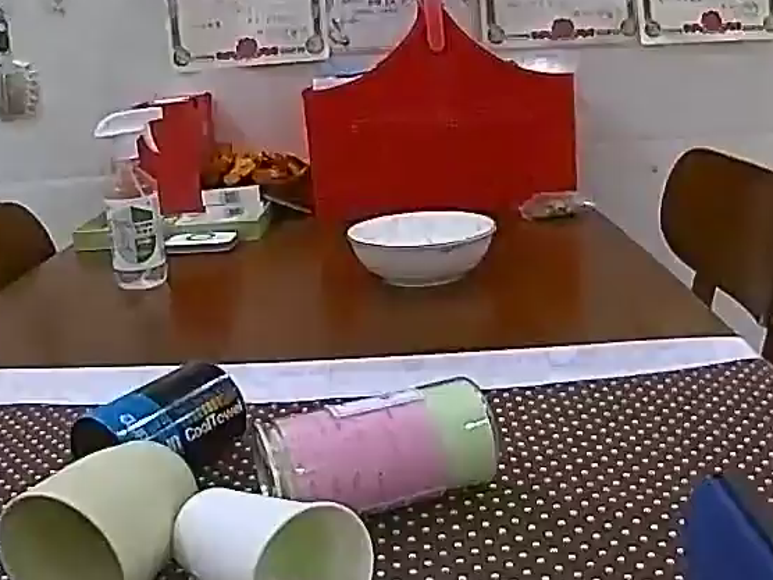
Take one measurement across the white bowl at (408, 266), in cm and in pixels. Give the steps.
Physical size ≈ 14.8 cm
Edges: (353, 248), (487, 248)
Size in pixels = 487 - 353 = 134 px
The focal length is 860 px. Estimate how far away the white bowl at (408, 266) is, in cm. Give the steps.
Distance = focal length · physical size / size in pixels = 860 · 14.8 / 134 = 95.0 cm
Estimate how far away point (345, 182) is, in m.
1.330
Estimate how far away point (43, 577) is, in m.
0.414
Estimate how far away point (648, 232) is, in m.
1.505
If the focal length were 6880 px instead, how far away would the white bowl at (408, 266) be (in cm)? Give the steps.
Distance = focal length · physical size / size in pixels = 6880 · 14.8 / 134 = 759.9 cm
